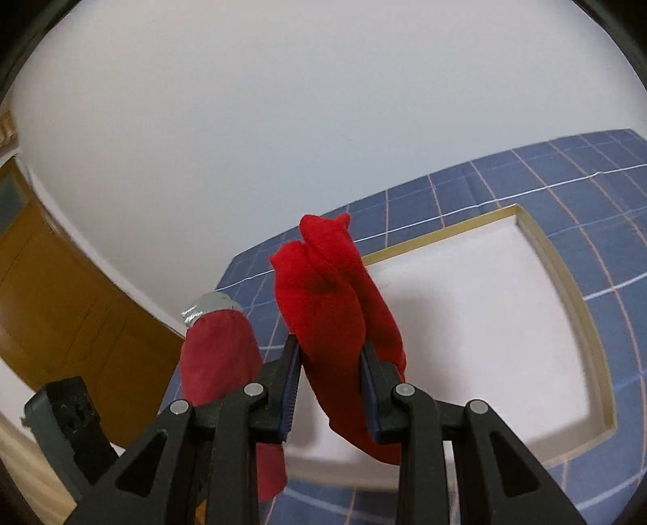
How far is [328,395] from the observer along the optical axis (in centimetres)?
10.8

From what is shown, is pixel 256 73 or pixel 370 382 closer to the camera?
pixel 370 382

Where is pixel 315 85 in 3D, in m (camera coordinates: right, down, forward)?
(-0.018, -0.294, 0.295)

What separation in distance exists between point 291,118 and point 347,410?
0.409 m

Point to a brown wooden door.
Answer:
[61, 303]

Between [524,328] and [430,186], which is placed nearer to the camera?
[524,328]

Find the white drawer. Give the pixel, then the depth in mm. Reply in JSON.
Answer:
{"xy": [485, 315], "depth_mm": 193}

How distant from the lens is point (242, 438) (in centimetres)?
5.6

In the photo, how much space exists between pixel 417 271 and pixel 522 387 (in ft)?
0.578

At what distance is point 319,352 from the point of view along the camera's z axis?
104mm

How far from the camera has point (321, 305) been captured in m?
0.106

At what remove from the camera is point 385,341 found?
117 mm

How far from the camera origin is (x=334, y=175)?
420 millimetres

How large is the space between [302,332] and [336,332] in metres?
0.015

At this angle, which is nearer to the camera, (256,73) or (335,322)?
(335,322)

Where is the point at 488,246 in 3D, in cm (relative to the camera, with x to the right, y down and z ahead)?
(18.0, -3.5, 23.3)

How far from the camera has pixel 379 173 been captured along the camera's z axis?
399 mm

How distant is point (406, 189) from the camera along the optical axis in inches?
15.31

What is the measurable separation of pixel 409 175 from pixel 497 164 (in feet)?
0.526
